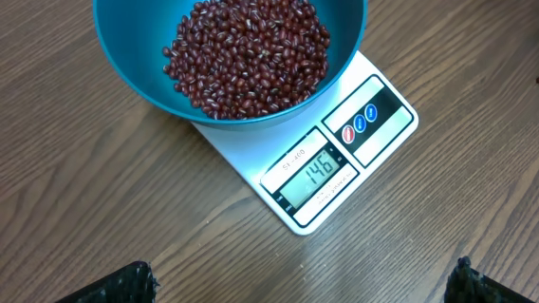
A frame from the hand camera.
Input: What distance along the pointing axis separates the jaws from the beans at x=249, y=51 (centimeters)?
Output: 17.6 centimeters
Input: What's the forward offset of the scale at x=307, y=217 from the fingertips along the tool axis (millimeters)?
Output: 140 millimeters
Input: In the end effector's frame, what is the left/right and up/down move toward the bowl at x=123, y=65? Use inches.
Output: left: 4.3 inches, up: 1.9 inches
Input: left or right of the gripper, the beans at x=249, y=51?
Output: left
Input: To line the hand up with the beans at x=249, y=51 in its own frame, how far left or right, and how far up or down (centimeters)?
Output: left: 4.2 centimeters, up: 5.1 centimeters
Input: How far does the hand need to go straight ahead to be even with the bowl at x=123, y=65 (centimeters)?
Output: 12.4 centimeters
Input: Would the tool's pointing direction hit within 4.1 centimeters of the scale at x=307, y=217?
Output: no
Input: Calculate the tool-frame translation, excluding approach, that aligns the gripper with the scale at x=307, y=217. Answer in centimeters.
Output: right: 0.3 centimeters, down: 7.3 centimeters
